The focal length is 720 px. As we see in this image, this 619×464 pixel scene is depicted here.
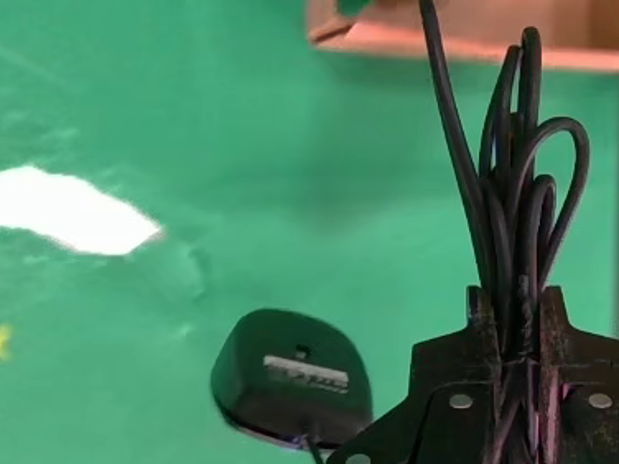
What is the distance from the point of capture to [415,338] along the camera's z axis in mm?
397

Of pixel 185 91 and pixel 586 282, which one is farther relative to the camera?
pixel 586 282

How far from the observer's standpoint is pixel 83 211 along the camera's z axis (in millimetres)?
343

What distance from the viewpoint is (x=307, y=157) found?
370mm

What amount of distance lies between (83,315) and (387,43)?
7.27 inches

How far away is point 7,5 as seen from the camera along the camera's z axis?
328mm

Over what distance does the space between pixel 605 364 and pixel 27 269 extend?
0.278 m

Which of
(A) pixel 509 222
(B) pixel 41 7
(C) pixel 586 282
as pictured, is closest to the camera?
(A) pixel 509 222

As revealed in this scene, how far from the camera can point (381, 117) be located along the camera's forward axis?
0.379m

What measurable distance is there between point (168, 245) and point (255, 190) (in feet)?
0.158

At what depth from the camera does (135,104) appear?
1.132 feet

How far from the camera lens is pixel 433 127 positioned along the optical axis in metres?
0.388

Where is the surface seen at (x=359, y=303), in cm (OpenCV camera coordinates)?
(2.8, 3.8, 38.5)

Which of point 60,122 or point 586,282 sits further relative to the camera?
point 586,282

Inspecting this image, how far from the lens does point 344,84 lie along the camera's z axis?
1.220ft

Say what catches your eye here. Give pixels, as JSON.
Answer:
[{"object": "mouse", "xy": [290, 380]}]

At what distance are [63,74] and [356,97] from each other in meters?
0.131

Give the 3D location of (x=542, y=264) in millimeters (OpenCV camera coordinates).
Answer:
(50, 7, 148)
